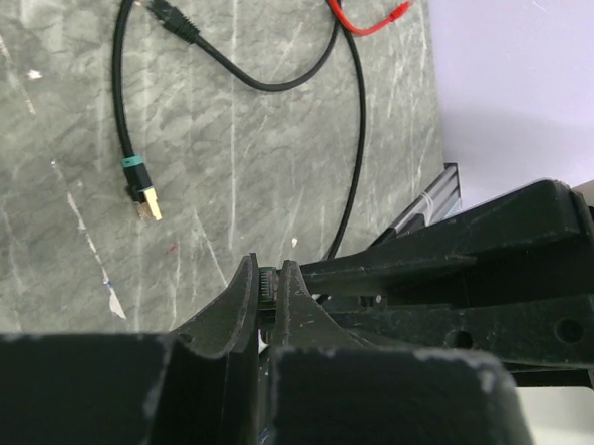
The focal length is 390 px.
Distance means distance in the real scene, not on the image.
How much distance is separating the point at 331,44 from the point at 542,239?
33.1cm

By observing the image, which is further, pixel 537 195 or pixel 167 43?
pixel 167 43

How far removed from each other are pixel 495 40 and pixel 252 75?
478mm

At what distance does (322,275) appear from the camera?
16.3 cm

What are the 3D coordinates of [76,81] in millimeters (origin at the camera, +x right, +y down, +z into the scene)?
(-126, -80, 220)

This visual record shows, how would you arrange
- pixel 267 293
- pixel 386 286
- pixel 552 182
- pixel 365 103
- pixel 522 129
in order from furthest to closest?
pixel 522 129 → pixel 365 103 → pixel 386 286 → pixel 552 182 → pixel 267 293

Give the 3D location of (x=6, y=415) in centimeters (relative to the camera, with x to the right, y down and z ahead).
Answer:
(-2.2, 1.5, 3.0)

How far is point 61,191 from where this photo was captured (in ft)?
0.713

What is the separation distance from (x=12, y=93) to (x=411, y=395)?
24.0 cm

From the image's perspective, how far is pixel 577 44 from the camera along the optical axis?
1.826 ft

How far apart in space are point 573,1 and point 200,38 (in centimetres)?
55.0

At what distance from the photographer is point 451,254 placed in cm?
15.2

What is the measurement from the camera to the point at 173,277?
0.913 feet

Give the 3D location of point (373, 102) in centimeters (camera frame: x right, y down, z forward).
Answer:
(9.5, -14.9, 48.7)

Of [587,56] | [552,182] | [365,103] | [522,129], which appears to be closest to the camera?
[552,182]

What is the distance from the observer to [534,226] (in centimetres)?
13.9

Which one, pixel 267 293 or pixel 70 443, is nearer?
pixel 70 443

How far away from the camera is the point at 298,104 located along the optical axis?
0.374 m

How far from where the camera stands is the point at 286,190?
0.369 metres

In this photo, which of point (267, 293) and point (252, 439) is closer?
point (252, 439)

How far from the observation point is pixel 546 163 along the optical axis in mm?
650

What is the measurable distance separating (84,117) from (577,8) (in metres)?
0.643

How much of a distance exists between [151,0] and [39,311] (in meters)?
0.202
